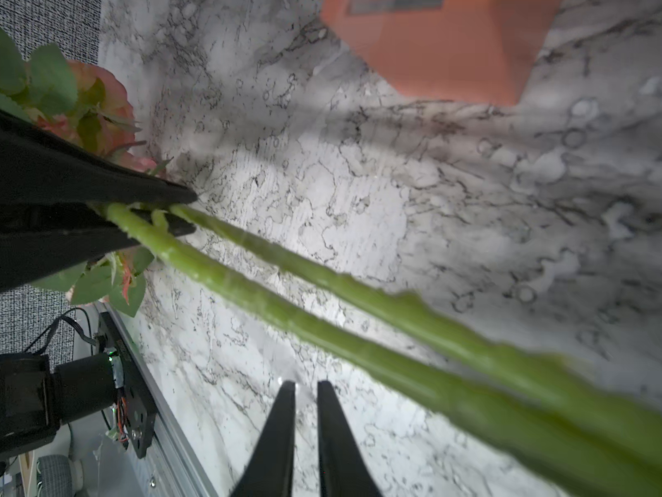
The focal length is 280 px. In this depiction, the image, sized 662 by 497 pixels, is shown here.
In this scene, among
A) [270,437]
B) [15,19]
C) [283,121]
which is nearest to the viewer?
[270,437]

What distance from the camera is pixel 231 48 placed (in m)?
0.20

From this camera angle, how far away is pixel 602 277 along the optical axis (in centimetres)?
9.2

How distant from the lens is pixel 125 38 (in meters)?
0.35

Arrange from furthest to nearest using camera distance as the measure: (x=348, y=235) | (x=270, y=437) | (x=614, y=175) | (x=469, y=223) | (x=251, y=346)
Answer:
1. (x=251, y=346)
2. (x=348, y=235)
3. (x=469, y=223)
4. (x=614, y=175)
5. (x=270, y=437)

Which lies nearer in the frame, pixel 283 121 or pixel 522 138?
pixel 522 138

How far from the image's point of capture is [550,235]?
0.325ft

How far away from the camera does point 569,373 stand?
0.09 meters

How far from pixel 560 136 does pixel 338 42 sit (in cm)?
11.2

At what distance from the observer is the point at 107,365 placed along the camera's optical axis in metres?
0.33

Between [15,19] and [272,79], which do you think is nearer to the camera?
[272,79]

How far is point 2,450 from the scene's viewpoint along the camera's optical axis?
24.0 centimetres

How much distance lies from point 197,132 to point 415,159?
0.20 m

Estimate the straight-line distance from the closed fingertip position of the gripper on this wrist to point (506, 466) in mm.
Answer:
76

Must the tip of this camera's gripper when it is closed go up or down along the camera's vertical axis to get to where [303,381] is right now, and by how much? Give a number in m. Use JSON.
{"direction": "down", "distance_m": 0.025}

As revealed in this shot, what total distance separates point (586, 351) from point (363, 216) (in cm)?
9.0

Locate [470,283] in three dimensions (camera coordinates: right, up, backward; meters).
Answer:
(0.053, -0.012, -0.113)

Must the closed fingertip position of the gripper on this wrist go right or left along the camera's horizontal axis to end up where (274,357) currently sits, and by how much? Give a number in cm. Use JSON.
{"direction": "left", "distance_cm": 3.0}

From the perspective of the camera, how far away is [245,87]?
0.20 metres

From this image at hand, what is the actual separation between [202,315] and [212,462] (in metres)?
0.11

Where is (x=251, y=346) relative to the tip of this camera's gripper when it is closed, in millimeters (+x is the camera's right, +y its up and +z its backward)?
(-49, -16, -98)

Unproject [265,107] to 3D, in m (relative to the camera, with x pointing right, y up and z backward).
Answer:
(-0.046, 0.090, -0.184)

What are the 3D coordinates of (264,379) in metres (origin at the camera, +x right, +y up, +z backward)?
(-0.046, -0.083, -0.186)

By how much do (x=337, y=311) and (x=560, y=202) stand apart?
10.0cm

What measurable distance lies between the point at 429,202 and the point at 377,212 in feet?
0.08

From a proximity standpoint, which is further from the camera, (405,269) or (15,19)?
(15,19)

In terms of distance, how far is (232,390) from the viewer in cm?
20.8
